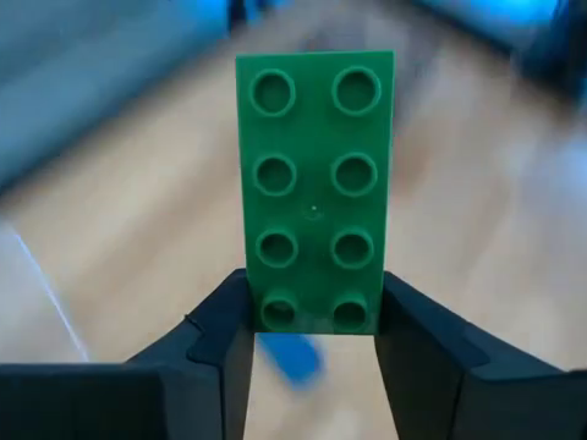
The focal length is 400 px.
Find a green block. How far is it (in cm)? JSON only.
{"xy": [314, 97], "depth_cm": 7.7}
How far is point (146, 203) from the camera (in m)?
0.39
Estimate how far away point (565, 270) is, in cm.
41.5
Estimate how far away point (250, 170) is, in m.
0.08
